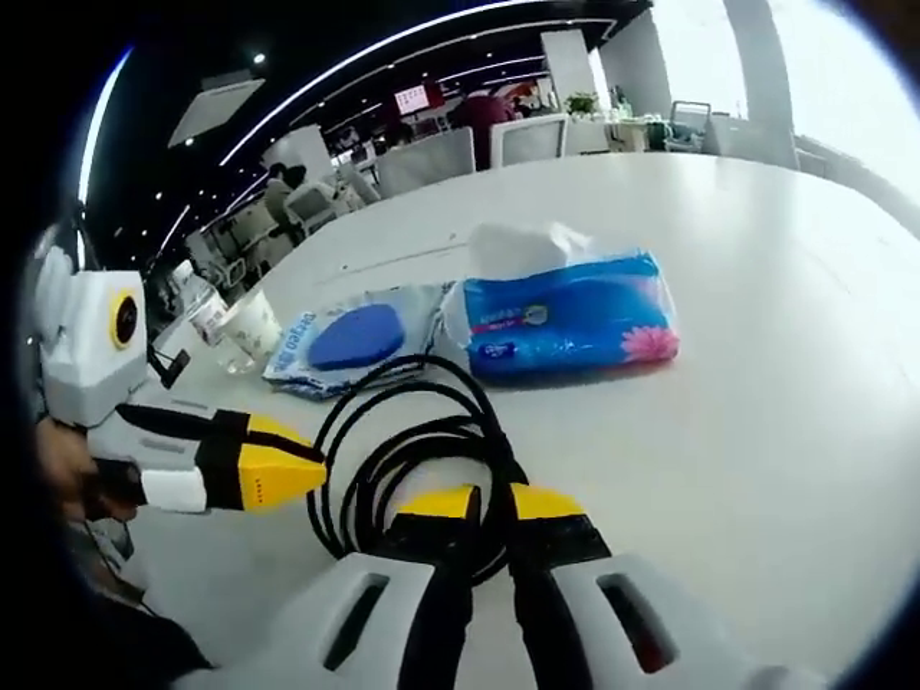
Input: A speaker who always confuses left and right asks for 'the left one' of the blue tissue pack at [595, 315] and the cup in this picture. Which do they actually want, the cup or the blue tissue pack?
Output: the blue tissue pack
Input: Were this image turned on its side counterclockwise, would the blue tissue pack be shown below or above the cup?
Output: above
